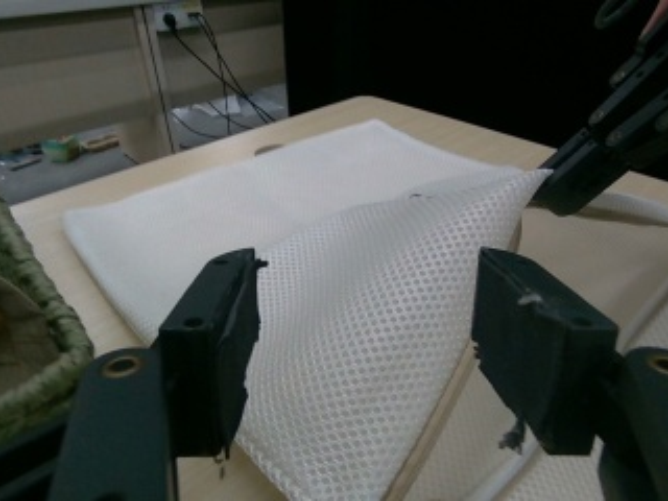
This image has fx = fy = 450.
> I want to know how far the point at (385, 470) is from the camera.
17 cm.
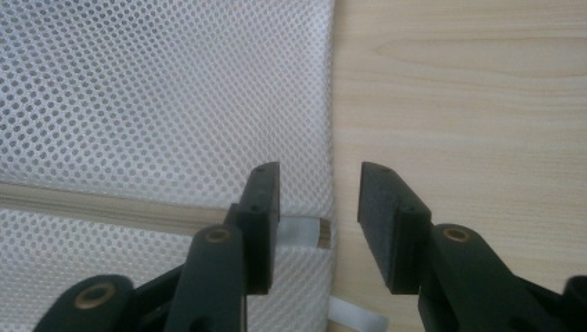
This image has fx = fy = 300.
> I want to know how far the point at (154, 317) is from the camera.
6 cm.
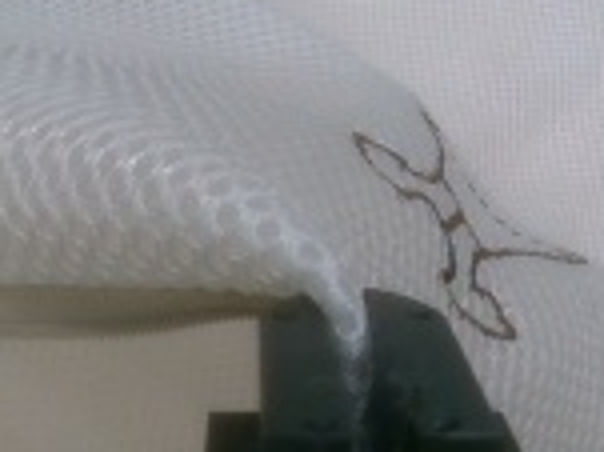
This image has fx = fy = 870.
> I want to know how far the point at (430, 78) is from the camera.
32 cm.
